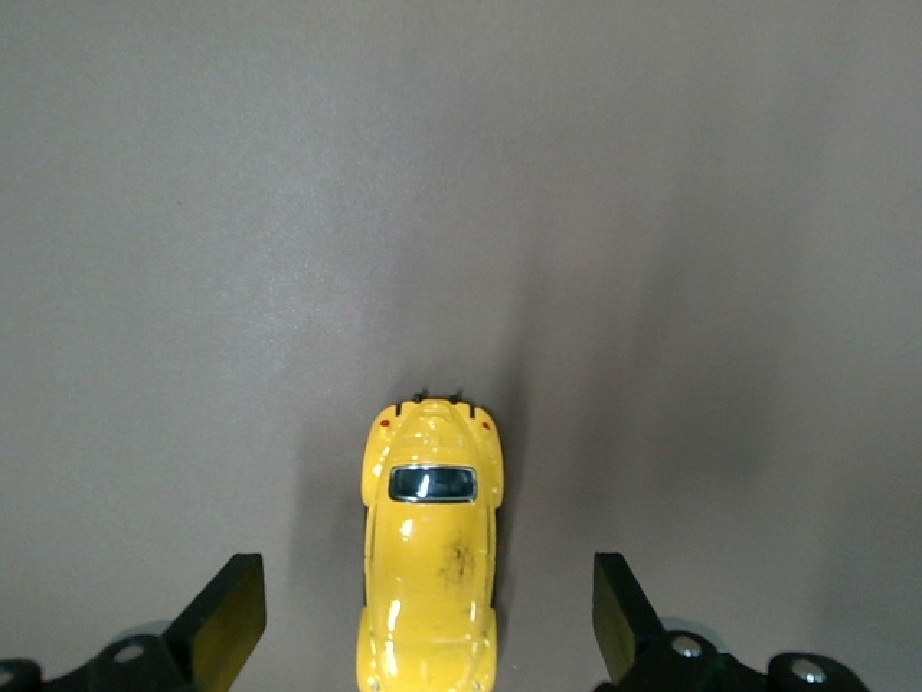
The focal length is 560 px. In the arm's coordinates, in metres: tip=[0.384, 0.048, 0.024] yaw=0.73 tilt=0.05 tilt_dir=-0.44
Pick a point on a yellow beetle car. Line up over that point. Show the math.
Yellow beetle car: pixel (428, 570)
Spot straight below the gripper: (430, 563)
Error right in the picture ≈ 0.000 m
Error up in the picture ≈ 0.001 m
Picture right, in the arm's axes = (cos(yaw), sin(yaw)) = (cos(0.73), sin(0.73)) = (0.745, 0.667)
Picture up, in the arm's axes = (-sin(yaw), cos(yaw)) = (-0.667, 0.745)
Move = error right × picture right + error up × picture up = 0.000 × (0.745, 0.667) + 0.001 × (-0.667, 0.745) = (-0.001, 0.001) m
Target = tip + move = (0.384, 0.048) + (-0.001, 0.001) = (0.383, 0.049) m
Distance to move = √((-0.001)² + 0.001²) = 0.001 m
Lined up already (within 0.02 m)? 0.001 < 0.02, so yes
